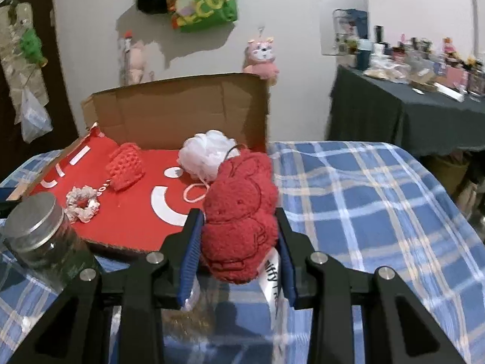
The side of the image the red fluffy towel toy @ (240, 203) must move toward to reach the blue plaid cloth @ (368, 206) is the right.
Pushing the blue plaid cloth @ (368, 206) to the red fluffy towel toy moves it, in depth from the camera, closer
